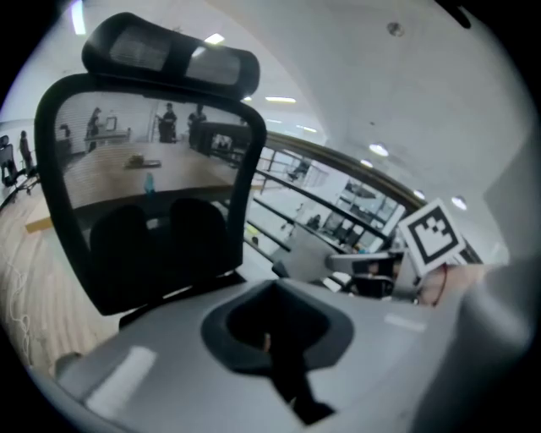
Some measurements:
Tell me the distance from the viewpoint to pixel (281, 181). Measure in millimeters. Leave out the unit.
Answer:
657
How much distance lies between pixel (332, 253) and pixel (281, 181), point to point, in millimeters? Leave out the unit.
Answer:
518
Distance of pixel (237, 198) from the lens, in millimeters? Leave out the unit.
Answer:
328
Which is nearest the camera out of pixel (332, 253) and pixel (351, 174)?
Answer:
pixel (332, 253)
Quick one: depth of pixel (346, 160), in millimeters? Leave out the unit.
Answer:
468
Is pixel (193, 161) less than 140 millimeters away from where the picture was taken?
Answer:
no
